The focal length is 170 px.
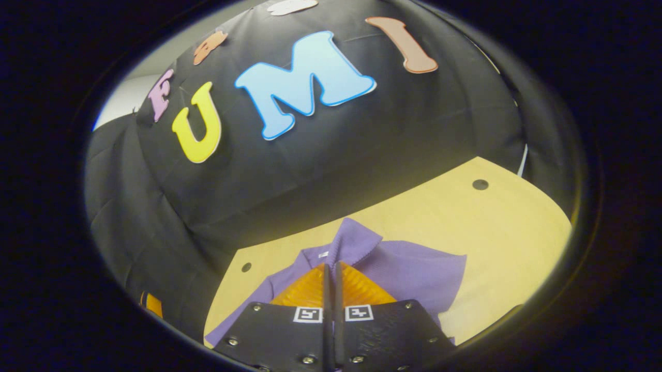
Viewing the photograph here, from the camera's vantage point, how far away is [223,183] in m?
0.528

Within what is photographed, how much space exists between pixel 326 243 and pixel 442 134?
1.716ft

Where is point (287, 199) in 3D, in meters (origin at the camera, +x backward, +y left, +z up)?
(-0.535, 0.145, -0.033)

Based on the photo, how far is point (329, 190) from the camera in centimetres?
50.9

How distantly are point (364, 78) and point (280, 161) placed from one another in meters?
0.360

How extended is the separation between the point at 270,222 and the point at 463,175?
70.5cm

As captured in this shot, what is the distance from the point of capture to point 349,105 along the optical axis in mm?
377

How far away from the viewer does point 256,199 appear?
54.6 cm

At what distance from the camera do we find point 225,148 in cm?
46.8

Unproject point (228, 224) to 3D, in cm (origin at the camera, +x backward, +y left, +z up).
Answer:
(-61.9, 45.4, -17.1)

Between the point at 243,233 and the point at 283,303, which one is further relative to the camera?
the point at 243,233

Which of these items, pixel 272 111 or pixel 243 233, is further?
pixel 243 233

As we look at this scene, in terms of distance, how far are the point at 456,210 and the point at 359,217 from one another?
295 millimetres

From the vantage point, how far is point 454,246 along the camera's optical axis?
0.256 metres

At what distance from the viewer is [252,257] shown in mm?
558

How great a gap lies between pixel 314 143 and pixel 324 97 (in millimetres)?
148

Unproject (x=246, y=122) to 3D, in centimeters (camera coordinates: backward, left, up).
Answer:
(-42.7, 26.4, 23.9)

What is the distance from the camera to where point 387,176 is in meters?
0.477

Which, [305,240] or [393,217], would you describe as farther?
[305,240]

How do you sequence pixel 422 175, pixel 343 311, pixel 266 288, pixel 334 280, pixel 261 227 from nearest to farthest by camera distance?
pixel 343 311
pixel 334 280
pixel 266 288
pixel 422 175
pixel 261 227

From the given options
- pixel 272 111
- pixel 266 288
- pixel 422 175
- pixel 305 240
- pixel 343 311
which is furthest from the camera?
pixel 305 240

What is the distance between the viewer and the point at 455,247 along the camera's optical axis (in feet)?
0.829
